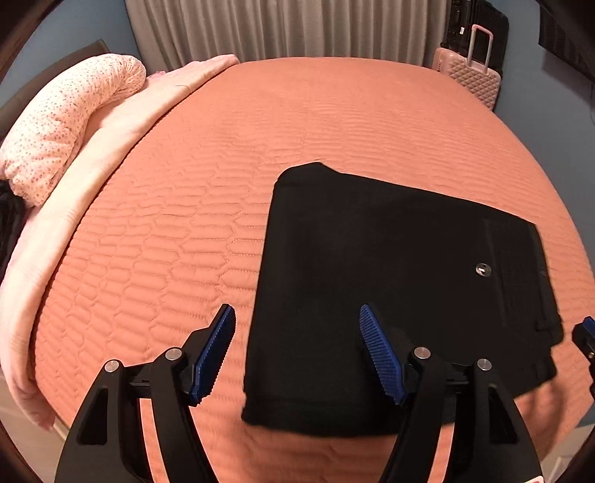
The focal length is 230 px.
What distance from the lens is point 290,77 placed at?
1.832ft

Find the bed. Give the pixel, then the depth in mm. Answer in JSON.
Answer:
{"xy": [334, 123], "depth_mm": 351}

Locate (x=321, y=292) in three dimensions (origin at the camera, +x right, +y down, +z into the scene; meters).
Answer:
(0.018, 0.033, 0.183)

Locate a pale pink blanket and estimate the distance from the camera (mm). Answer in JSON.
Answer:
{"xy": [123, 137], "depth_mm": 375}

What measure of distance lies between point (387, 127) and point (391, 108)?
0.111 m

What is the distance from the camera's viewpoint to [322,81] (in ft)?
1.684

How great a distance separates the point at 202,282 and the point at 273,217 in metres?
0.095

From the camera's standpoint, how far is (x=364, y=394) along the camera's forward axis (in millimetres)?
135

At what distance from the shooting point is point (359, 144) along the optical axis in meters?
0.308

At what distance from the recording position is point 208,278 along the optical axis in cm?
20.6

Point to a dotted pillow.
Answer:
(63, 123)

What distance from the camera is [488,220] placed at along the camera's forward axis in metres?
0.213

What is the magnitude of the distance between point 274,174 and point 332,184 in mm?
75

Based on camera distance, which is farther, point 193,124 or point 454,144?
point 193,124

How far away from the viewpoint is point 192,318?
18.5 centimetres

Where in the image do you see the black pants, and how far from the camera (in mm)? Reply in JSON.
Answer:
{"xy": [391, 282], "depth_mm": 184}

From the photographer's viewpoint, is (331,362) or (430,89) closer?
(331,362)

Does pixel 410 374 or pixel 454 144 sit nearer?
pixel 410 374

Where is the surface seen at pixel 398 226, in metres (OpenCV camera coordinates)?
(0.099, -0.023, 0.214)

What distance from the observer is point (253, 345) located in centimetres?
16.3

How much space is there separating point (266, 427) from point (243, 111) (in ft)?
1.682
